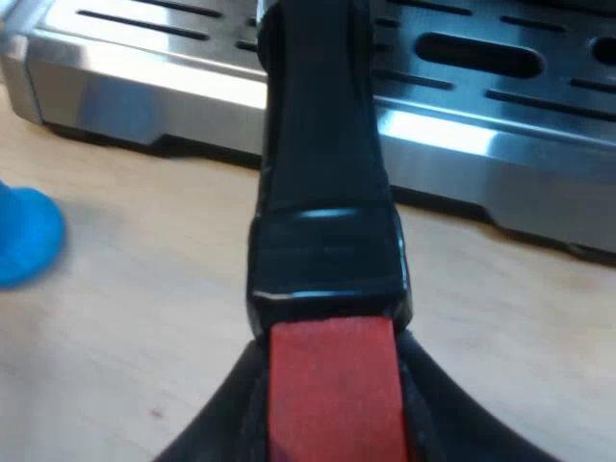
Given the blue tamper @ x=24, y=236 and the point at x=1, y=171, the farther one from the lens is the point at x=1, y=171.
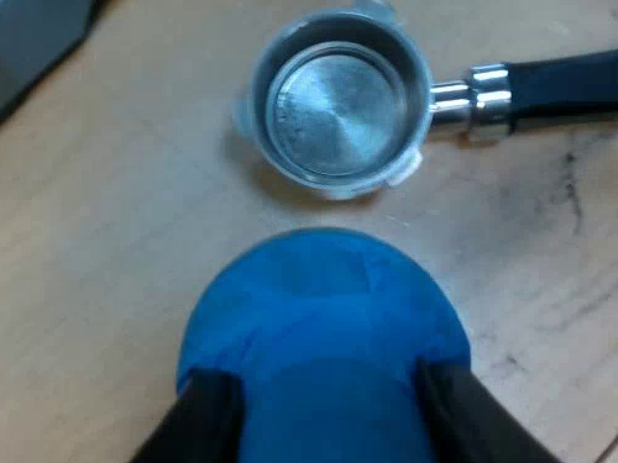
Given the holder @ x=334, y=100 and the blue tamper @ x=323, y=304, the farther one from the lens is the holder.
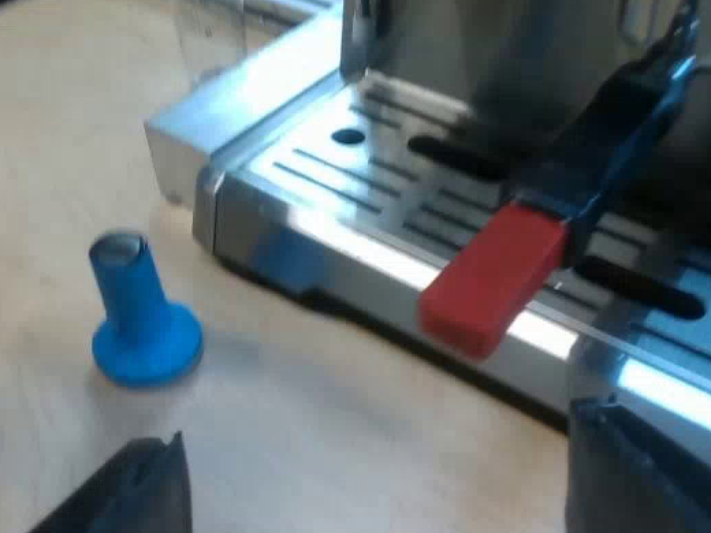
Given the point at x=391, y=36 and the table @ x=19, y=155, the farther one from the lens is the table @ x=19, y=155.
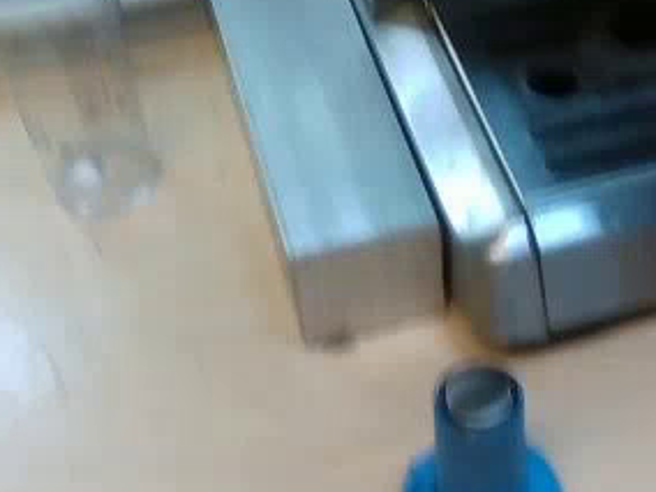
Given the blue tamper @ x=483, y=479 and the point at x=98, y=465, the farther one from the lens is the point at x=98, y=465.
